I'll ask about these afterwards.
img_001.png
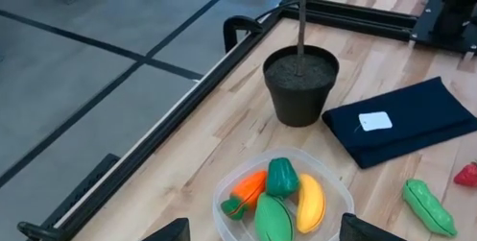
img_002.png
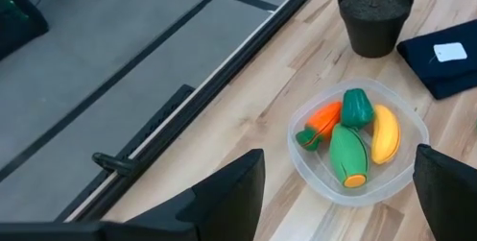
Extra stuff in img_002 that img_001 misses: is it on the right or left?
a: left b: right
a

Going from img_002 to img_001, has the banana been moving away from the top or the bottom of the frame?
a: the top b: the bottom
a

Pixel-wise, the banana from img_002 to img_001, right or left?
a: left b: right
a

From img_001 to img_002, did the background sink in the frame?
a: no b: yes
a

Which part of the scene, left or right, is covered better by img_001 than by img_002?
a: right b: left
a

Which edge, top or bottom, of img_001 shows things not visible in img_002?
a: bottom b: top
b

